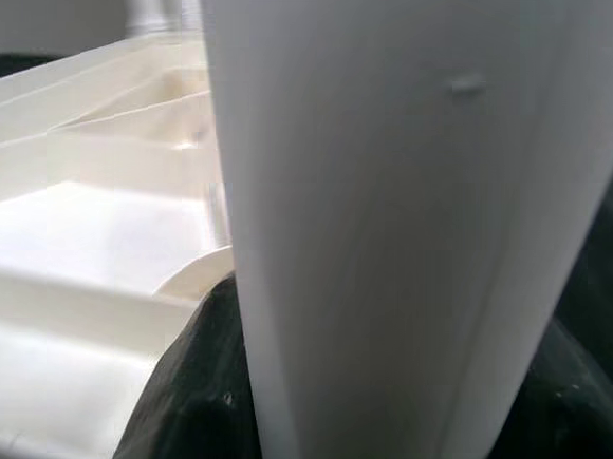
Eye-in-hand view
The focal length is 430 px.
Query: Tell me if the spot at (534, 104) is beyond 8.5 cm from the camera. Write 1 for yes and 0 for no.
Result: 0
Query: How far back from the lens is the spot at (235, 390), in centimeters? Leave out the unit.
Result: 5.7
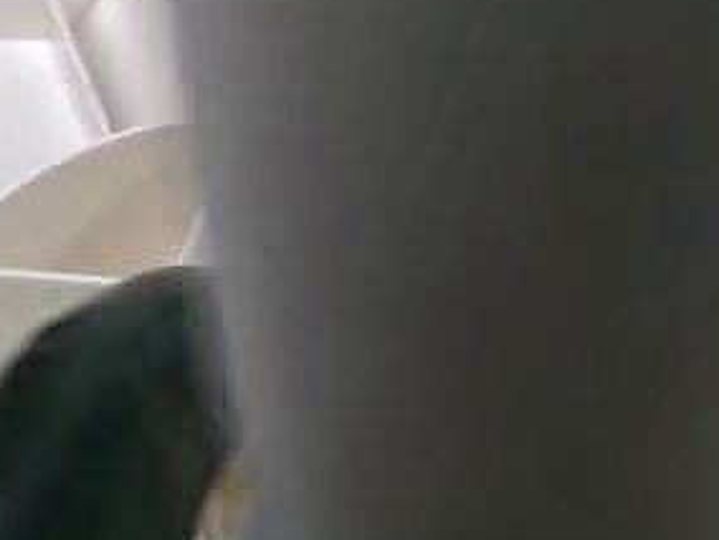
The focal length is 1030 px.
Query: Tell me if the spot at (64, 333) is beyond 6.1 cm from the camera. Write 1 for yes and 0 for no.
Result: 1
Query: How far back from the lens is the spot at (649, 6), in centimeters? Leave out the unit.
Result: 4.5
